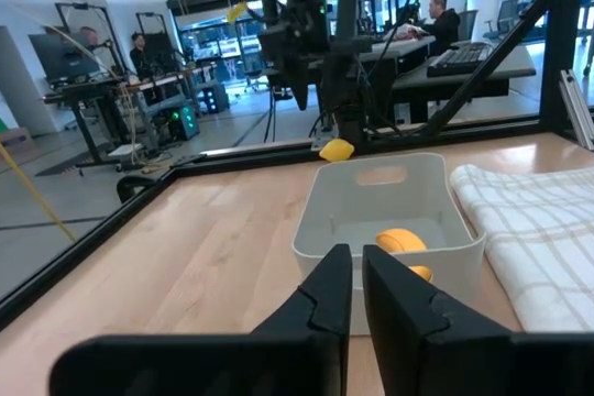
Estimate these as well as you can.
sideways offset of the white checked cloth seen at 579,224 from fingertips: Right by 0.23 metres
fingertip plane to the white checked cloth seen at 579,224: 0.21 metres
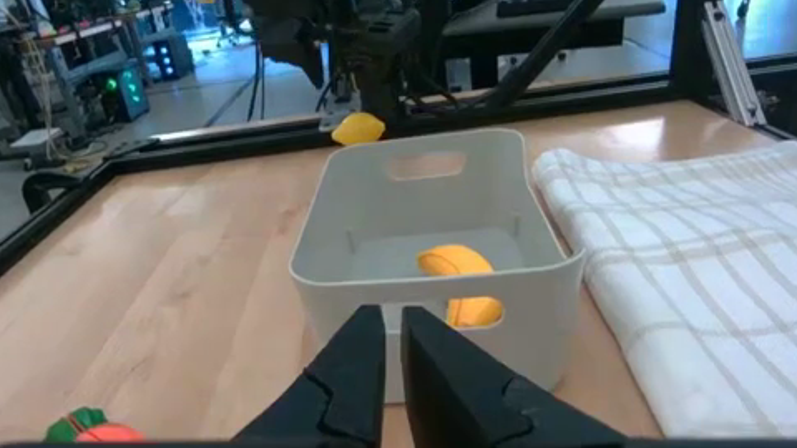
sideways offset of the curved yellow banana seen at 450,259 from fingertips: Right by 0.05 metres
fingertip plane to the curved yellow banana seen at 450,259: 0.22 metres
